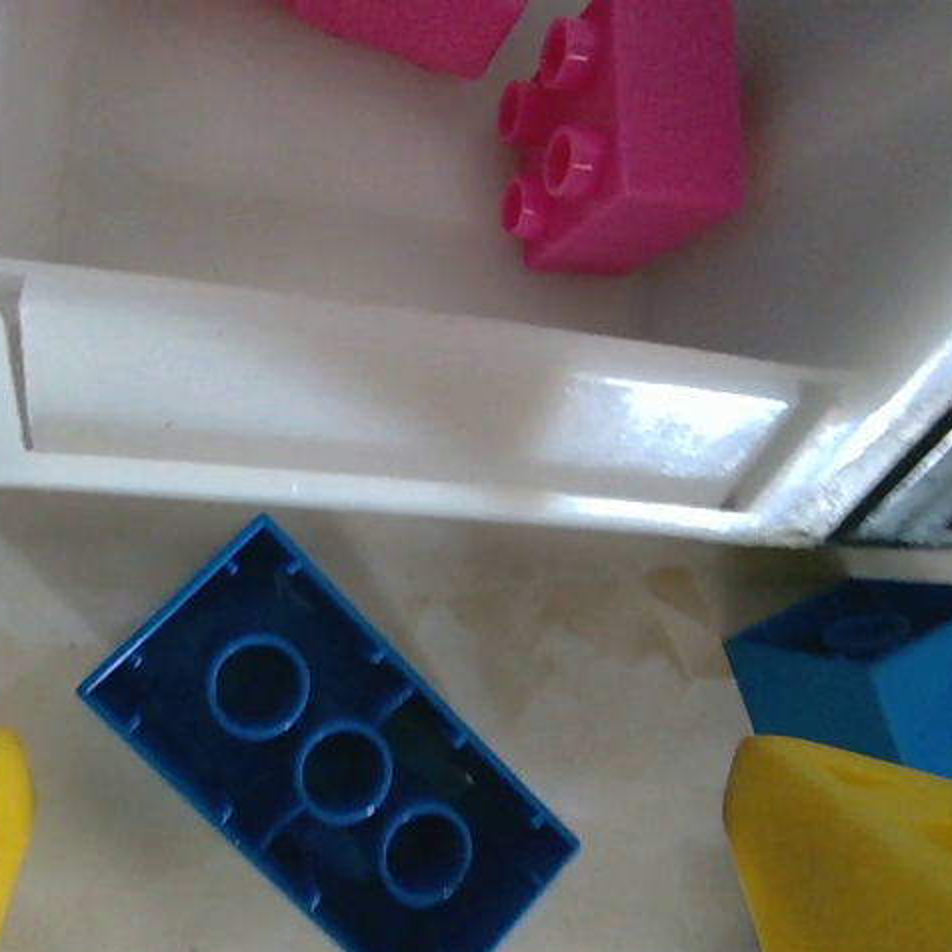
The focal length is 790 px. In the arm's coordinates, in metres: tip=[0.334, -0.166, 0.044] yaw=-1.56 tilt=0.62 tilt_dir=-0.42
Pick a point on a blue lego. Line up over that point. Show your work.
Blue lego: pixel (263, 699)
Where the gripper would land: (357, 754)
Offset right in the image ≈ -0.012 m
Offset up in the image ≈ 0.008 m
Image right, in the arm's axes = (cos(yaw), sin(yaw)) = (cos(-1.56), sin(-1.56)) = (0.011, -1.000)
Image up, in the arm's axes = (-sin(yaw), cos(yaw)) = (1.000, 0.011)
Move = offset right * image right + offset up * image up = -0.012 * (0.011, -1.000) + 0.008 * (1.000, 0.011) = (0.008, 0.012) m
New position = tip + move = (0.334, -0.166) + (0.008, 0.012) = (0.342, -0.154) m
Length of the move = sqrt(0.008^2 + 0.012^2) = 0.014 m
Lined up before moving (within 0.02 m)? 0.014 < 0.02, so yes
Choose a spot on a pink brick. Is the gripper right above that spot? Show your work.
Pink brick: pixel (623, 125)
Where the gripper would land: (357, 754)
Offset right in the image ≈ 0.033 m
Offset up in the image ≈ 0.085 m
Image right, in the arm's axes = (cos(yaw), sin(yaw)) = (cos(-1.56), sin(-1.56)) = (0.011, -1.000)
Image up, in the arm's axes = (-sin(yaw), cos(yaw)) = (1.000, 0.011)
Move = offset right * image right + offset up * image up = 0.033 * (0.011, -1.000) + 0.085 * (1.000, 0.011) = (0.085, -0.032) m
New position = tip + move = (0.334, -0.166) + (0.085, -0.032) = (0.419, -0.198) m
Length of the move = sqrt(0.085^2 + (-0.032)^2) = 0.091 m
Lined up (within 0.02 m)? 0.091 >= 0.02, so no
